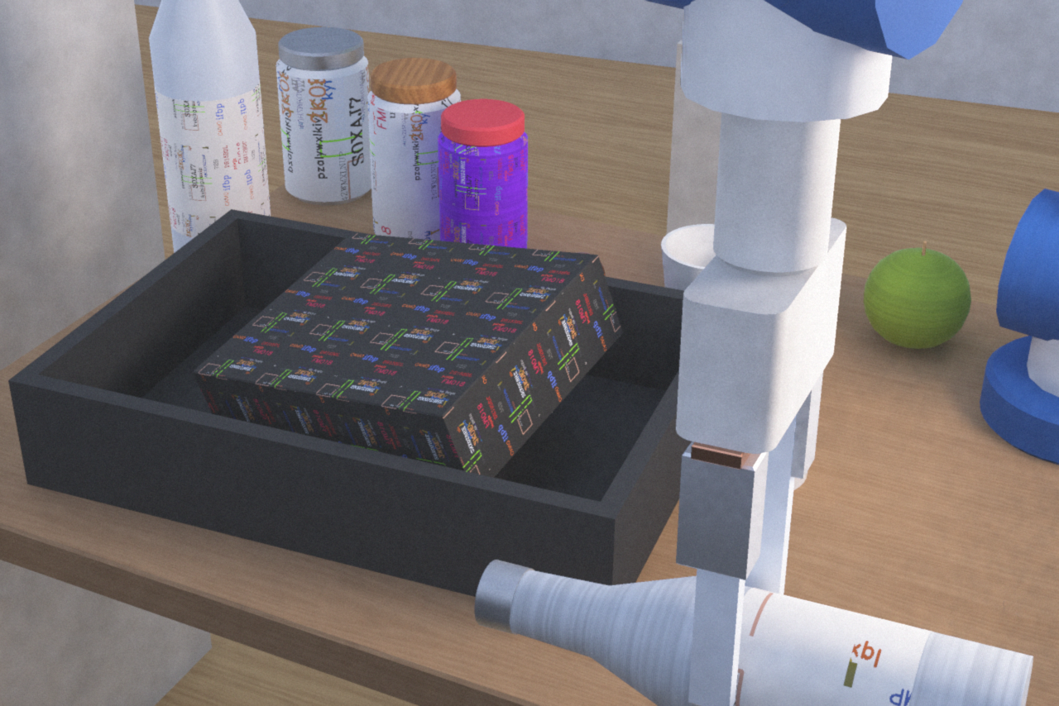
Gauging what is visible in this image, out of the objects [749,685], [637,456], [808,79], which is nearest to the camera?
[808,79]

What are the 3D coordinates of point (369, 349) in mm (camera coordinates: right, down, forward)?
(-95, -2, 943)

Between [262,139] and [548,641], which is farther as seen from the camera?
[262,139]

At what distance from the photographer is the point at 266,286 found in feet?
3.81

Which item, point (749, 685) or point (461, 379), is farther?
point (461, 379)

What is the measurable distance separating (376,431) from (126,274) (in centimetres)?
69.5

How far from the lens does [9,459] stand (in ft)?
3.30

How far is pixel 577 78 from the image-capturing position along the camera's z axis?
135.40 inches

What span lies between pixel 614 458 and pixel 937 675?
40.8 centimetres

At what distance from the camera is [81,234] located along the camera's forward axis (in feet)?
4.75

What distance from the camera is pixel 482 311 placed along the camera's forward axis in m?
0.94

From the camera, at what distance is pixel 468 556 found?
0.88 meters

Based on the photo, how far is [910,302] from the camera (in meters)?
1.10

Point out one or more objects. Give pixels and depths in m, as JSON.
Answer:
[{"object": "jar", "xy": [408, 144], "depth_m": 1.216}]

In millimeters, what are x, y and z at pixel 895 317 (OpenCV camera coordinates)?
(255, -24, 1104)

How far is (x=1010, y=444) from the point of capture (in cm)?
102.8

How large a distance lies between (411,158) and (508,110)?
90 millimetres

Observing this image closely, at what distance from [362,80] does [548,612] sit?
718mm
